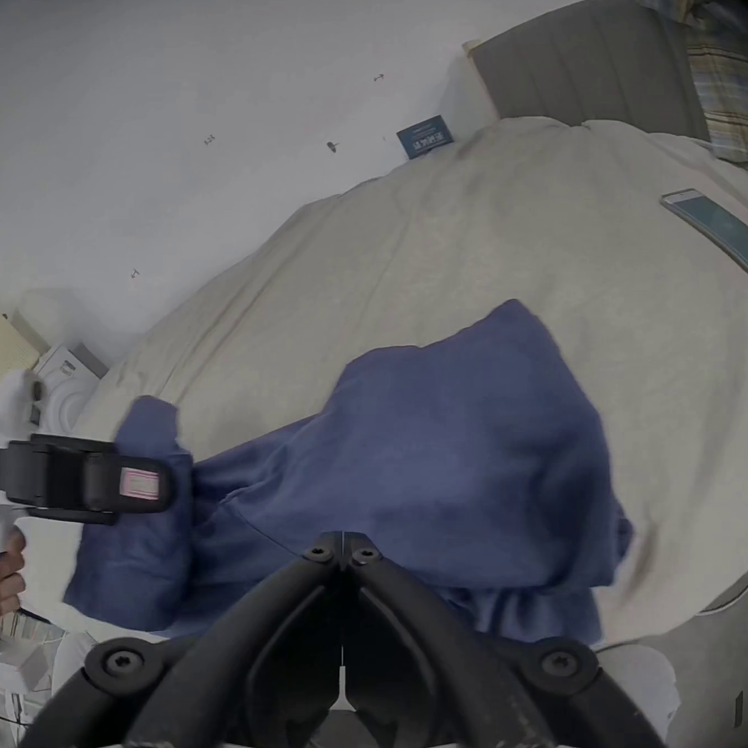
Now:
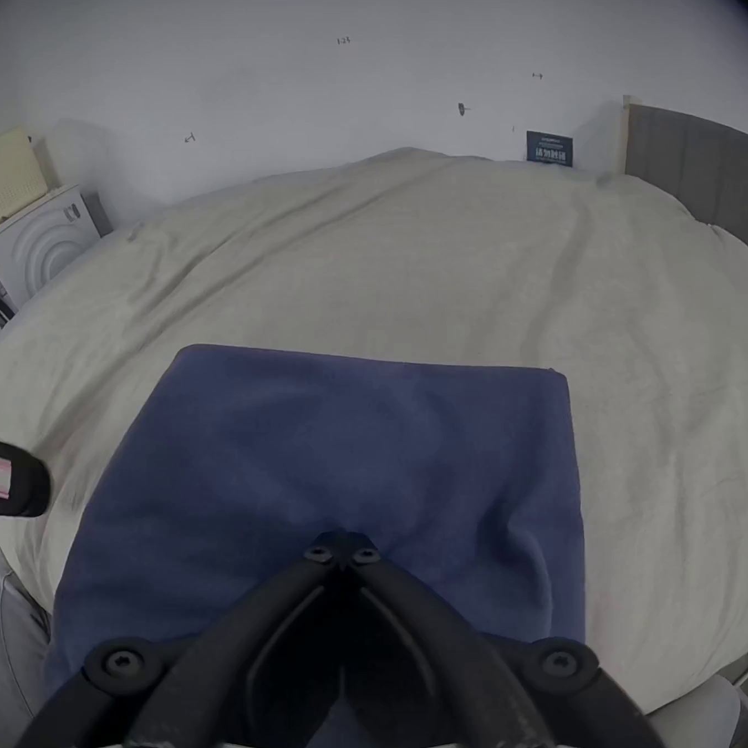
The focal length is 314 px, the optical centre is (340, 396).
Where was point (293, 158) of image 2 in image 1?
[221, 257]
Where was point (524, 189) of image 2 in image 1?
[377, 214]
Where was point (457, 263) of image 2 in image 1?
[292, 343]
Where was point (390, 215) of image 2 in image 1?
[265, 309]
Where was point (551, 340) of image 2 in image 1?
[332, 388]
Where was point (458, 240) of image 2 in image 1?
[300, 316]
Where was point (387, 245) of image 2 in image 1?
[255, 345]
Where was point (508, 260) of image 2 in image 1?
[327, 319]
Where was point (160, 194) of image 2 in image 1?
[134, 327]
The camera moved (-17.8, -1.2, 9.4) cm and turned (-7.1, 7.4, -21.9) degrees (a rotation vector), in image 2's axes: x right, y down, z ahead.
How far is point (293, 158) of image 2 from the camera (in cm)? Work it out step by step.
In image 1: (221, 257)
Lens distortion: too large to triangulate
Estimated depth ≈ 89.8 cm
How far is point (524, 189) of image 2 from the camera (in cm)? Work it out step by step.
In image 1: (377, 214)
Lens distortion: too large to triangulate
Estimated depth ≈ 40.7 cm
